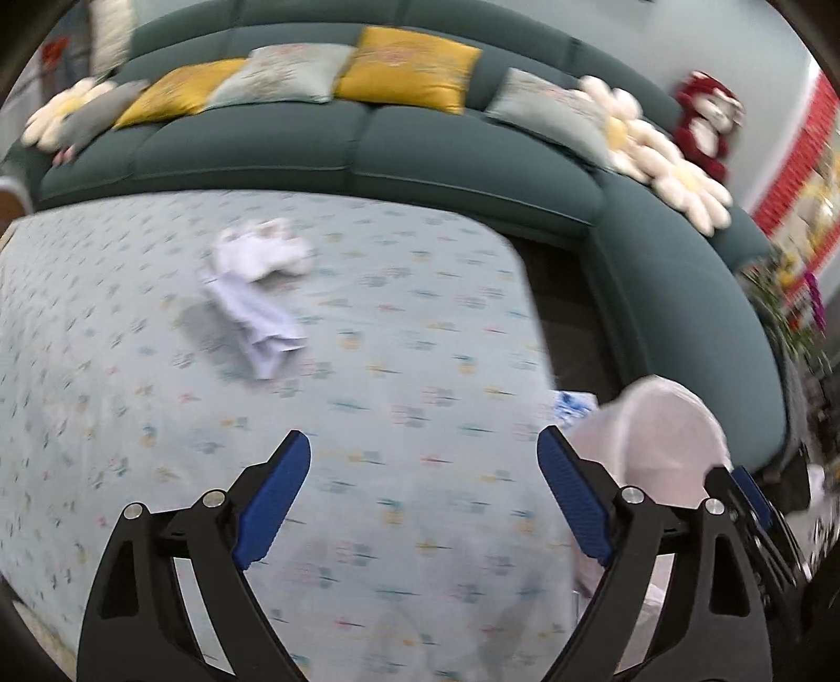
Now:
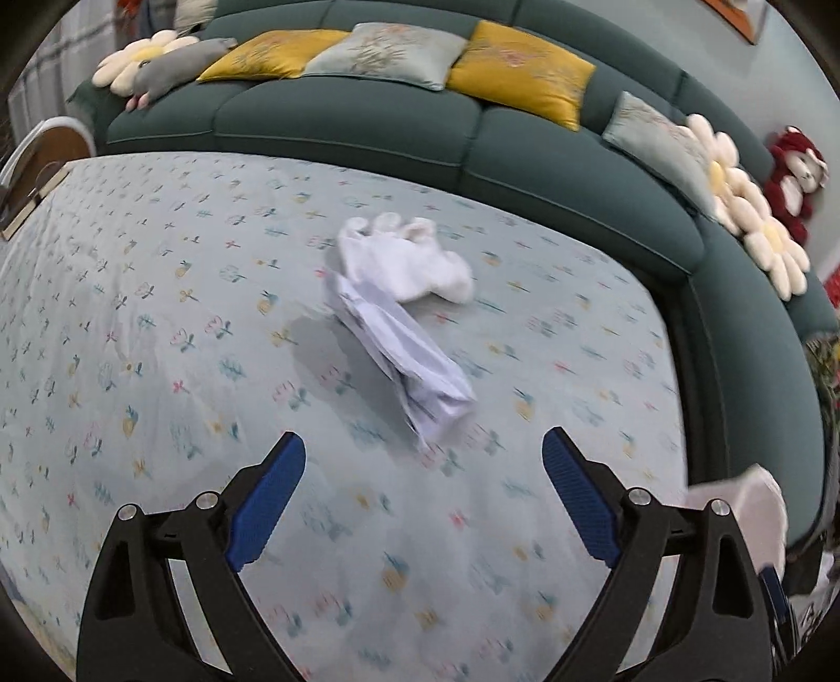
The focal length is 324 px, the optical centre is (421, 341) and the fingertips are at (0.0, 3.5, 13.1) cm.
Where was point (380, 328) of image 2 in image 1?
[226, 300]
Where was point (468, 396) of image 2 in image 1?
[293, 337]
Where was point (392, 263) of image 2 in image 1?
[246, 255]
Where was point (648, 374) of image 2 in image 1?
[492, 304]
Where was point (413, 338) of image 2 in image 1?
[252, 301]
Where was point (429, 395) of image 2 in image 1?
[262, 340]
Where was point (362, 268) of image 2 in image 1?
[228, 263]
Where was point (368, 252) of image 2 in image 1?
[232, 251]
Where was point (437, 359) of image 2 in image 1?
[271, 314]
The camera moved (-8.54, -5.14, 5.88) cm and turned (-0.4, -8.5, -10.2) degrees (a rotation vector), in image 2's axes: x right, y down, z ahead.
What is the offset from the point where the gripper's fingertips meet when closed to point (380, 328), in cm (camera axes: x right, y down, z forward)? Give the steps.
Same point in image 1: (226, 300)
Lens distortion: too large to triangulate
Depth ≈ 16.7 cm
Right of the camera = (x − centre x) × depth / focal length = (380 − 421) × 16.7 / 324 = -2.1 cm
Down from the camera = (y − centre y) × depth / focal length = (328 − 341) × 16.7 / 324 = -0.7 cm
From the fingertips = (right, down, depth) − fingertips = (-2.1, -0.7, 16.7) − (0.0, 3.5, 13.1) = (-2.1, -4.2, 3.6) cm
Between the fingers? no
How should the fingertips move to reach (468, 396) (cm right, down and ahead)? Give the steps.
Same point in image 1: (293, 337)
Lens distortion: small
With the camera's turn undone = (293, 337) rotated by (0.4, 8.5, 10.2) degrees = (348, 318)
Parallax in x = 348 − 468 = -120 px
Pixels from centre = 348 − 421 = -73 px
Depth = (focal length × move right − pixels from centre × move ahead) / parallax = (324 × (-8.54) − (-73) × 5.88) / (-120) = (-2766.96 − (-429.24)) / (-120) = -2337.72 / (-120) = 19.5 cm
Right of the camera = (x − centre x) × depth / focal length = (468 − 421) × 19.5 / 324 = 2.8 cm
Down from the camera = (y − centre y) × depth / focal length = (396 − 341) × 19.5 / 324 = 3.3 cm
From the fingertips = (right, down, depth) − fingertips = (2.8, 3.3, 19.5) − (0.0, 3.5, 13.1) = (2.8, -0.2, 6.4) cm
Between the fingers? no
